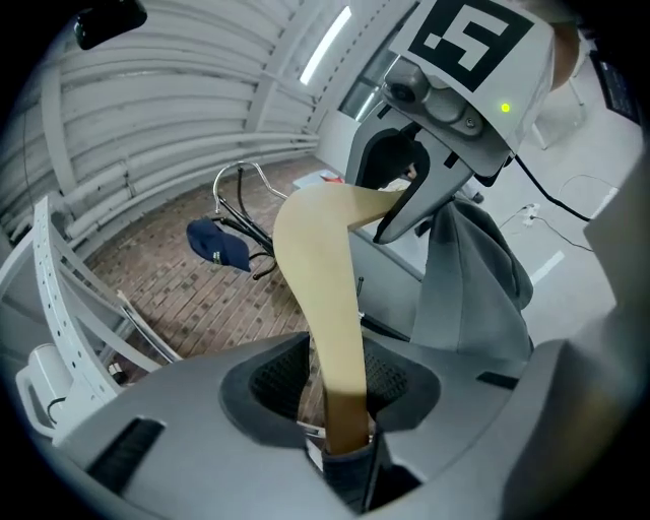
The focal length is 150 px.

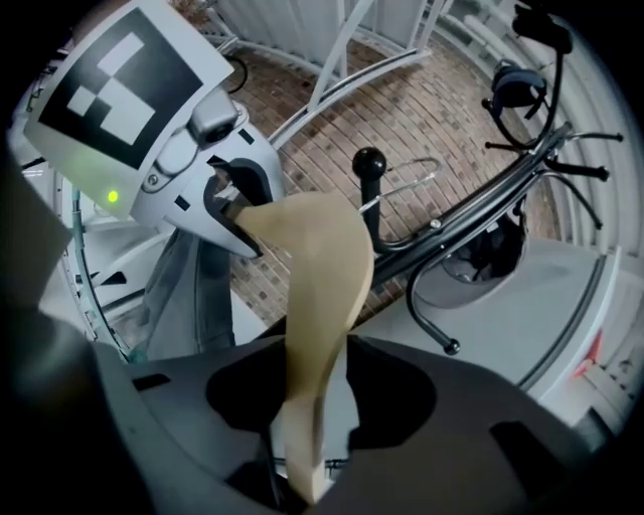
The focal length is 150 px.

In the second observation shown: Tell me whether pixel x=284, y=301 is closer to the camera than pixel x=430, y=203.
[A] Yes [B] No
[B]
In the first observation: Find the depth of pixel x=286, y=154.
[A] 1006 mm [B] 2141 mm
[B]
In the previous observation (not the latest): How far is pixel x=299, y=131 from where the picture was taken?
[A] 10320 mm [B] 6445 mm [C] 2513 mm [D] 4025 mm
[C]
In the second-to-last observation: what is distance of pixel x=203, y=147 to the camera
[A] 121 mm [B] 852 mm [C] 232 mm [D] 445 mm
[B]
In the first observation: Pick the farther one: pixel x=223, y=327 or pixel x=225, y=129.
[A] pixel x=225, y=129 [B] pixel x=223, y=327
[A]
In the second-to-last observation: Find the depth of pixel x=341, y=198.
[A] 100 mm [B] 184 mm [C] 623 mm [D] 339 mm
[A]
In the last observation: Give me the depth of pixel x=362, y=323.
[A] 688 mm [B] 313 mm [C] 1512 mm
[A]
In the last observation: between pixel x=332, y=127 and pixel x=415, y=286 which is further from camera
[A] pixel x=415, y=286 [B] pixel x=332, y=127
[B]
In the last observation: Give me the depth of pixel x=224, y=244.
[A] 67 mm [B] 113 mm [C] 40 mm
[B]
